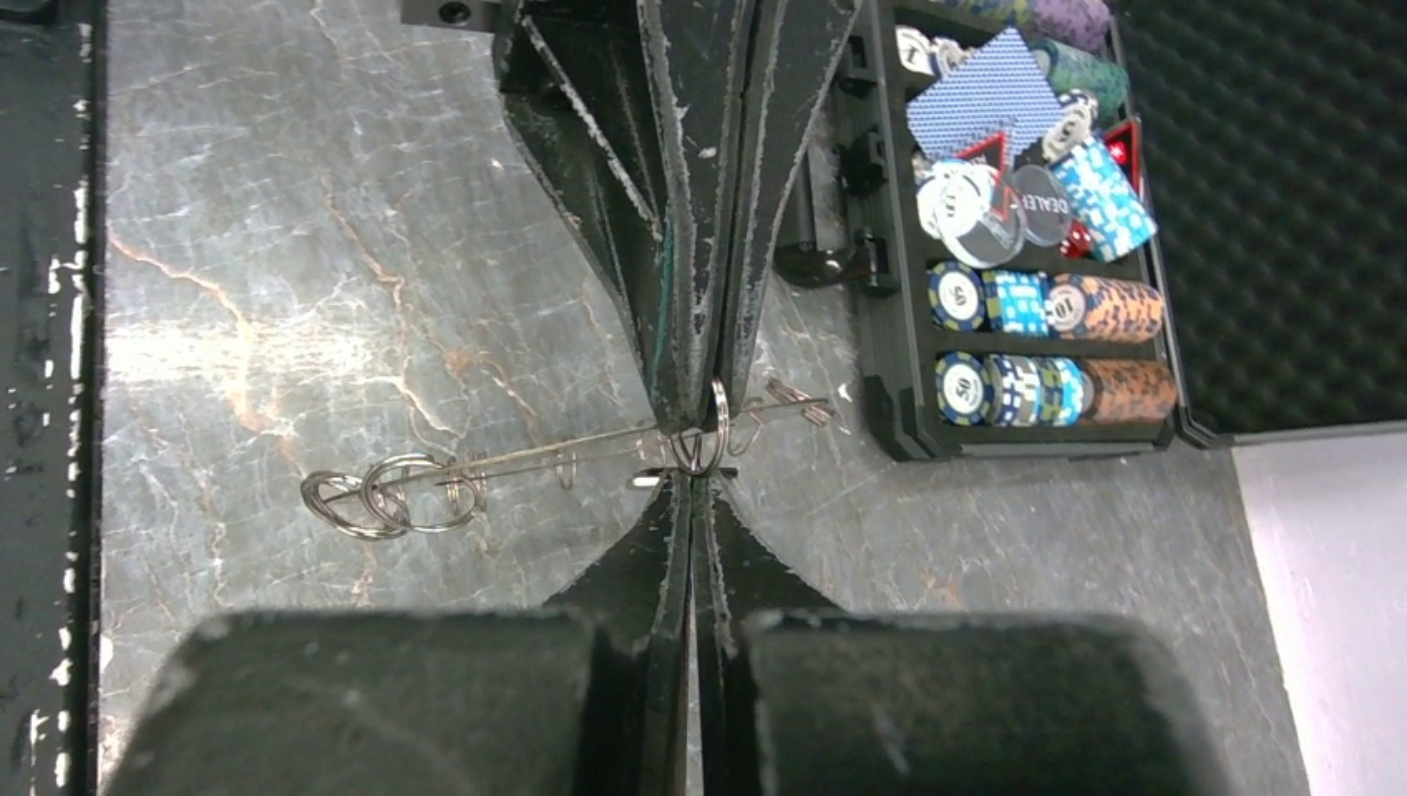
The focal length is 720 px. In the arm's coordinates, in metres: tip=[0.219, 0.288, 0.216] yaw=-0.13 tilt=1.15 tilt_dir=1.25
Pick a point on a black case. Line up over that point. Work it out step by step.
Black case: at (1218, 418)
Spot straight below the gripper: (520, 527)
Error right in the picture ≈ 0.419 m
Error up in the picture ≈ 0.074 m
Picture right, in the arm's axes = (cos(yaw), sin(yaw)) = (cos(-0.13), sin(-0.13)) = (0.992, -0.130)
Picture up, in the arm's axes = (-sin(yaw), cos(yaw)) = (0.130, 0.992)
Move = error right × picture right + error up × picture up = 0.419 × (0.992, -0.130) + 0.074 × (0.130, 0.992) = (0.425, 0.019) m
Goal = tip + move = (0.219, 0.288) + (0.425, 0.019) = (0.644, 0.307) m
Length of the move = √(0.425² + 0.019²) = 0.425 m
Lined up before moving (within 0.02 m)? 0.425 ≥ 0.02, so no
